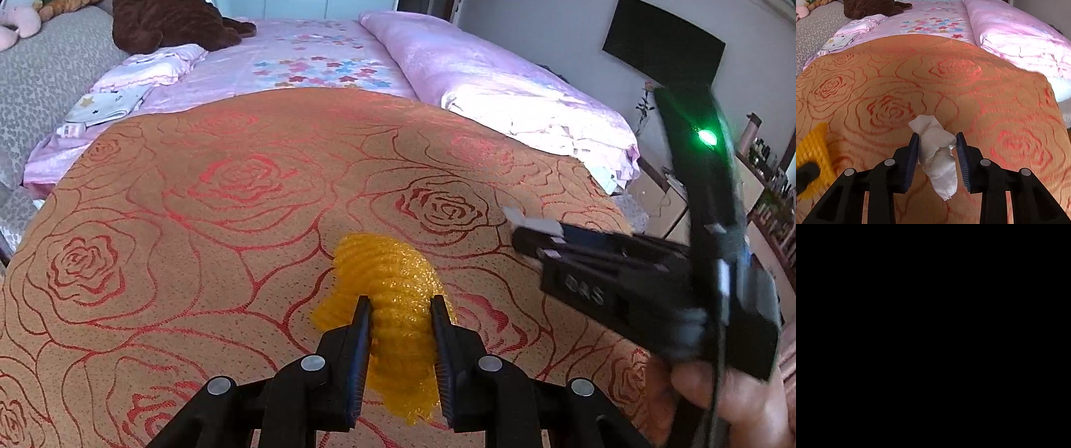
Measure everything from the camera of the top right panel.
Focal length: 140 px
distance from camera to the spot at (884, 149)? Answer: ~13.0 cm
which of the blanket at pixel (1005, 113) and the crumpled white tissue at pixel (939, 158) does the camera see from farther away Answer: the blanket
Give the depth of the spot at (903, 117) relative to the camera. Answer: ~15.3 cm
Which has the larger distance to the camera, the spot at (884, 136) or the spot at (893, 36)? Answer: the spot at (893, 36)
